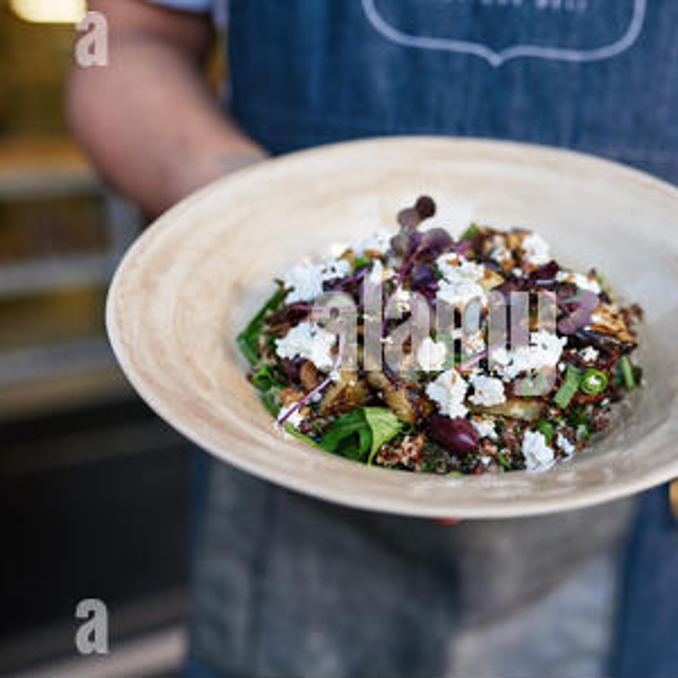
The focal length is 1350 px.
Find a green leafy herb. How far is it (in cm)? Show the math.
Location: (362, 432)
Edges: (322, 446), (398, 421)
Apparent size = sqrt((398 - 322)^2 + (446 - 421)^2) = 80 px
True size ≈ 3.4 cm
Distance = focal length * true size / apparent size = 1350 * 3.4 / 80 = 57.4 cm
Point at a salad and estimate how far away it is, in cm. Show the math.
Location: (441, 351)
Edges: (238, 342), (631, 355)
Apparent size = sqrt((631 - 238)^2 + (355 - 342)^2) = 393 px
True size ≈ 16.9 cm
Distance = focal length * true size / apparent size = 1350 * 16.9 / 393 = 58.1 cm
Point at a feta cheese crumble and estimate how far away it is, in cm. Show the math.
Location: (529, 355)
Edges: (496, 367), (566, 340)
Apparent size = sqrt((566 - 496)^2 + (367 - 340)^2) = 75 px
True size ≈ 3.2 cm
Distance = focal length * true size / apparent size = 1350 * 3.2 / 75 = 57.6 cm
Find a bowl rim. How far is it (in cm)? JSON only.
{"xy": [514, 502], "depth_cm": 49.0}
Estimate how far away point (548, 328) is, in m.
0.588
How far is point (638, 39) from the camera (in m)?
0.721
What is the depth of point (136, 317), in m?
0.557
